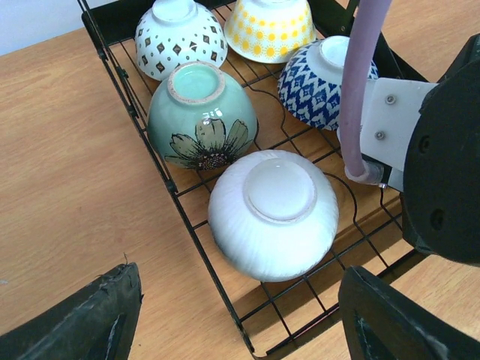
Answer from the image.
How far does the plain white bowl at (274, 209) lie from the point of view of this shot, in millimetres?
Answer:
about 215 mm
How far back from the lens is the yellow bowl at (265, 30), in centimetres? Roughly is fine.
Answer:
about 34 cm
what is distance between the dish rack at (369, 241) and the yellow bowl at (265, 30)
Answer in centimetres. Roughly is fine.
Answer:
about 26 cm
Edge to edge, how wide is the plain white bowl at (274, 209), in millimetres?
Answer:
about 105 mm
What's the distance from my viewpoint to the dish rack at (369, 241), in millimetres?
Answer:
about 290 mm
